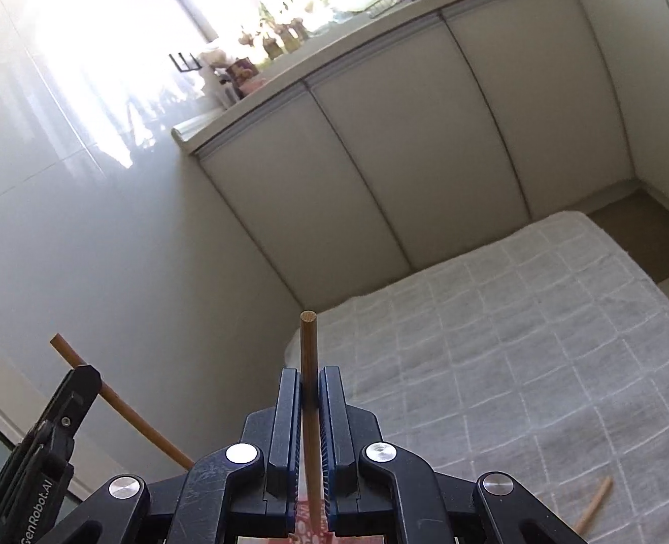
Please tell me the depth of the point at (438, 238) as seen from the camera. Report lengths in centimeters. Just the number.
=> 103.7
How far are the point at (557, 257) and the point at (542, 342) from each other? Report lengths in centimeters. Just the number.
=> 16.3
camera to the point at (557, 257) longer than camera to the point at (151, 122)?
=> no
What's the straight distance from the point at (316, 170) over to the point at (610, 307)? Report lengths in centimeters. Just the number.
=> 79.0
Okay, the point at (542, 342) versus the point at (316, 170): which one's closer to the camera?
=> point at (542, 342)
Give me the depth of the point at (610, 307). Report lengths in centimeters. Just the number.
=> 37.9
What's the z-distance of the point at (163, 156) from the camera? Report lengths in centimeters. Just the number.
=> 89.0
Measure the point at (438, 238) to the point at (163, 156), straight line. Report lengths in centimeters. Just the number.
=> 78.2
